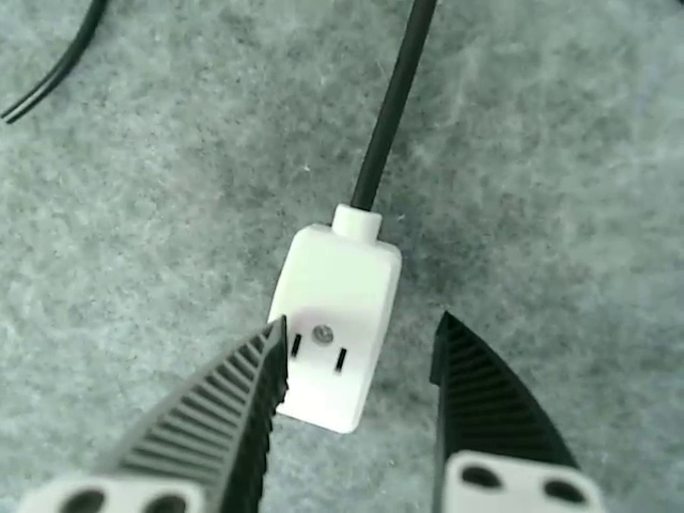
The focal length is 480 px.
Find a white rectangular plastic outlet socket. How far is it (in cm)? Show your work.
Location: (336, 289)
Endpoints: (300, 418), (359, 211)
Apparent size = sqrt((359 - 300)^2 + (418 - 211)^2) = 215 px
True size: about 5.1 cm
Distance from the camera = focal length * true size / apparent size = 480 * 5.1 / 215 = 11.4 cm
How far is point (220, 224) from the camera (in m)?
0.120
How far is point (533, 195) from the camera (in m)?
0.111
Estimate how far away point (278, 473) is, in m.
0.134
